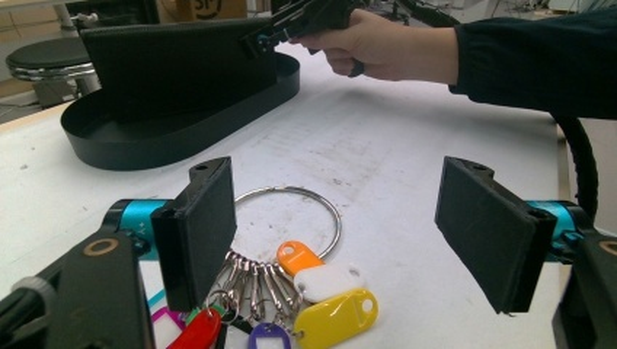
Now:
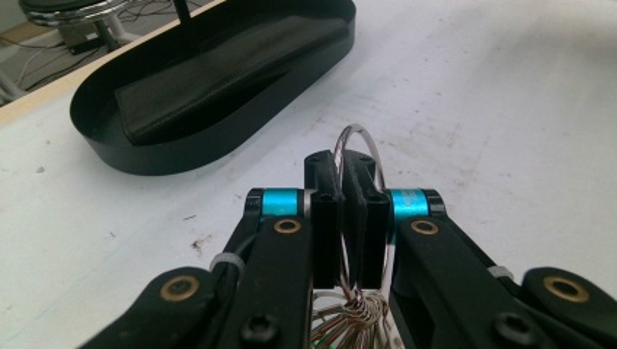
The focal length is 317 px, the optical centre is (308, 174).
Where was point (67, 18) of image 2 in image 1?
[51, 75]
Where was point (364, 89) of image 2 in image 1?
[302, 119]
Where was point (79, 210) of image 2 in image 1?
[57, 193]
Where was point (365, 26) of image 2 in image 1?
[309, 81]
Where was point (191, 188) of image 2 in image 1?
[156, 179]
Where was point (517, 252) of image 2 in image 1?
[400, 215]
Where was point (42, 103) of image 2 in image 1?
[30, 123]
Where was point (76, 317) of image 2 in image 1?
[47, 262]
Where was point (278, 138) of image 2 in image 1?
[231, 148]
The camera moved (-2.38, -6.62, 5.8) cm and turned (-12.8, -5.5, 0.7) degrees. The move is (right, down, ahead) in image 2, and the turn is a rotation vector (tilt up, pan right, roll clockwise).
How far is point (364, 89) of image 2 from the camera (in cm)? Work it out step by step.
Match in image 1: (302, 119)
Lens distortion: small
Corrected for the turn = (302, 119) rotated by (12.8, 5.5, -0.7) degrees = (332, 41)
Shift in y = 41 - 89 = -48 px
Pixels from centre = 41 - 174 = -133 px
Depth = (focal length × move down - pixels from centre × move ahead) / shift = (317 × (-6.62) - (-133) × 5.8) / (-48) = (-2098.54 - (-771.4)) / (-48) = -1327.14 / (-48) = 27.6 cm
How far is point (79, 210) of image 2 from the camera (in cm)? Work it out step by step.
Match in image 1: (57, 193)
Lens distortion: small
Corrected for the turn = (57, 193) rotated by (12.8, 5.5, -0.7) degrees = (101, 125)
Shift in y = 125 - 210 = -85 px
Pixels from centre = 125 - 174 = -49 px
Depth = (focal length × move down - pixels from centre × move ahead) / shift = (317 × (-6.62) - (-49) × 5.8) / (-85) = (-2098.54 - (-284.2)) / (-85) = -1814.34 / (-85) = 21.3 cm
